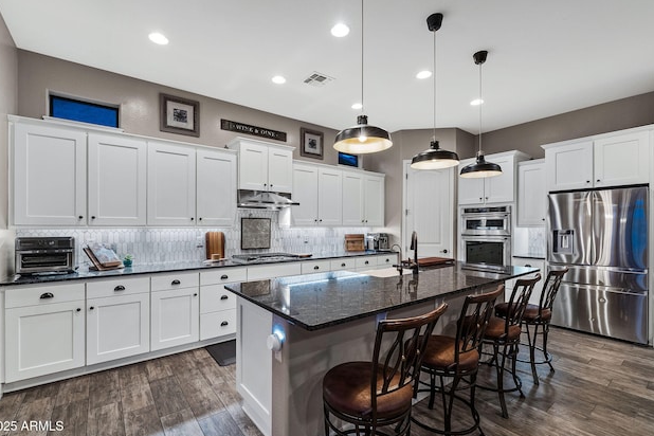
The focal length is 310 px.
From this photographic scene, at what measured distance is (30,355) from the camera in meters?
2.58

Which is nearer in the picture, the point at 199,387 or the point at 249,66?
the point at 199,387

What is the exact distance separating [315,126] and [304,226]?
6.05 feet

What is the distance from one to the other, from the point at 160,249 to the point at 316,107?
9.57 ft

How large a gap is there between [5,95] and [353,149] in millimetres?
3121

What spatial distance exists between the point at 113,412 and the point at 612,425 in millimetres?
3642

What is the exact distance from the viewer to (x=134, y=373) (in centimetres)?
293

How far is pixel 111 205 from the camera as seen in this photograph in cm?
323

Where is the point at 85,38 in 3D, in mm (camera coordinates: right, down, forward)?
(-2286, -1694, 2920)

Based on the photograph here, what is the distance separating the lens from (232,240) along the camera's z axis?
4.40m

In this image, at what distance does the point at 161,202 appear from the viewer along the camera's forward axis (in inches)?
139

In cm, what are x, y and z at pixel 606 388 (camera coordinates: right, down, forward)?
(245, 150, 269)

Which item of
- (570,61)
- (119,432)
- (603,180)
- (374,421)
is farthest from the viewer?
(603,180)

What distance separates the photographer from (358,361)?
193 centimetres

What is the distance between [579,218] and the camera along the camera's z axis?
13.4ft

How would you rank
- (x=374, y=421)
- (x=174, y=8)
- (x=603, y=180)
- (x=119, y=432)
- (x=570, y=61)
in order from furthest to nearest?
1. (x=603, y=180)
2. (x=570, y=61)
3. (x=174, y=8)
4. (x=119, y=432)
5. (x=374, y=421)

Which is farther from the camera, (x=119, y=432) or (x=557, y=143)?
(x=557, y=143)

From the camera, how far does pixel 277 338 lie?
175 centimetres

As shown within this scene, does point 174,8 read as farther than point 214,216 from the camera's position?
No

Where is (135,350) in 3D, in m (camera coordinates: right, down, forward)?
(-1.92, 1.33, 3.07)

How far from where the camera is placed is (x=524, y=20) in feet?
8.72

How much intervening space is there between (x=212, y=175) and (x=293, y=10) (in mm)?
2162

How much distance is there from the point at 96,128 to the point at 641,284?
249 inches
